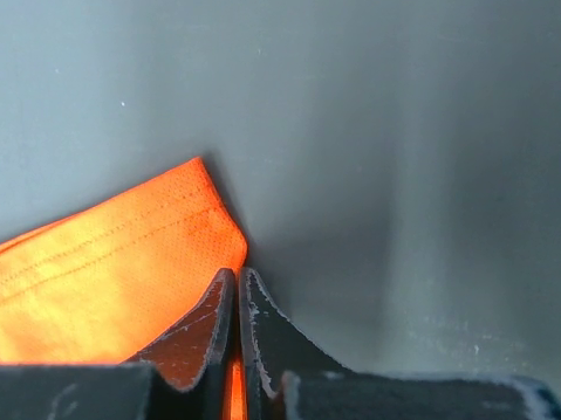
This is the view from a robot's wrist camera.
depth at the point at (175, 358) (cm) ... 7.7
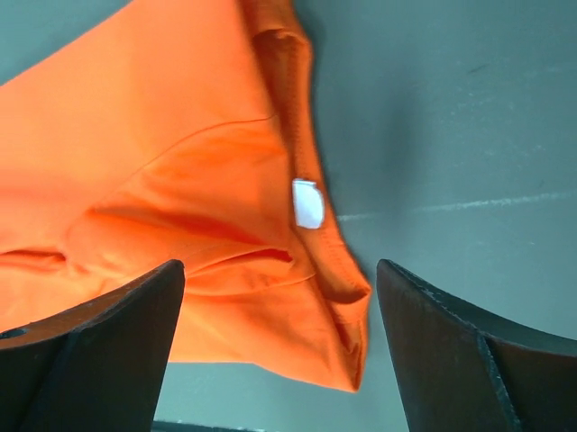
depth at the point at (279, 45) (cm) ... 17.5
